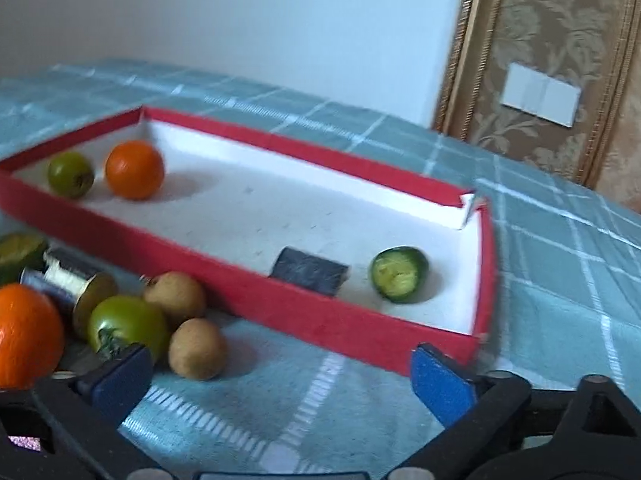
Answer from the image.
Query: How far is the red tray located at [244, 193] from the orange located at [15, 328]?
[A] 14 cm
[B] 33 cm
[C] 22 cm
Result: [C] 22 cm
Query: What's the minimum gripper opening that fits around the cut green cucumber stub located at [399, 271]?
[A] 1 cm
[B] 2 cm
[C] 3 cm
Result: [C] 3 cm
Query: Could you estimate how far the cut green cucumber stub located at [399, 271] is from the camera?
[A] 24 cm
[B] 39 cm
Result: [A] 24 cm
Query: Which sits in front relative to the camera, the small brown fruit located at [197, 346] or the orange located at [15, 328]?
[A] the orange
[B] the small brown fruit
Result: [A] the orange
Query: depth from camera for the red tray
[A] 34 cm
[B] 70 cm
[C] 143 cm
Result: [A] 34 cm
